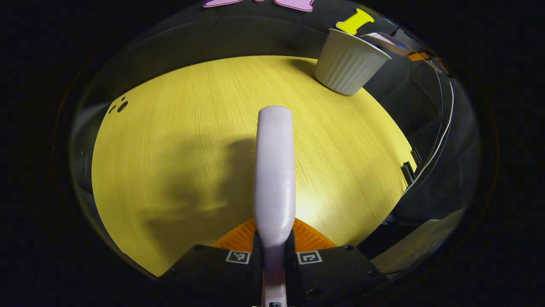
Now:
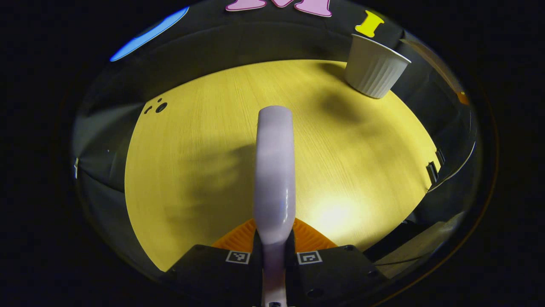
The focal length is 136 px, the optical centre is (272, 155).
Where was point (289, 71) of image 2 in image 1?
[254, 67]
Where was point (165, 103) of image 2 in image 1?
[126, 102]
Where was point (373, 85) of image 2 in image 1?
[344, 82]
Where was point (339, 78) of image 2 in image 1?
[308, 74]
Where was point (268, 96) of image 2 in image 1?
[226, 93]
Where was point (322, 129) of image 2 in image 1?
hidden
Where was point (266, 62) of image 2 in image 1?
[233, 58]
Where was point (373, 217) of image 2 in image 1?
[347, 225]
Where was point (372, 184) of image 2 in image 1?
[344, 189]
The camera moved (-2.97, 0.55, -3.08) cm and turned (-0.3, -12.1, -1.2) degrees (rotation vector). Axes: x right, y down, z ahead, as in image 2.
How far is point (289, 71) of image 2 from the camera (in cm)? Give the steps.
Same point in image 1: (254, 67)
Lens distortion: too large to triangulate
Estimated depth ~ 34.4 cm
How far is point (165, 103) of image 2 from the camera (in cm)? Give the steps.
Same point in image 1: (126, 102)
Lens distortion: too large to triangulate
Estimated depth ~ 30.4 cm
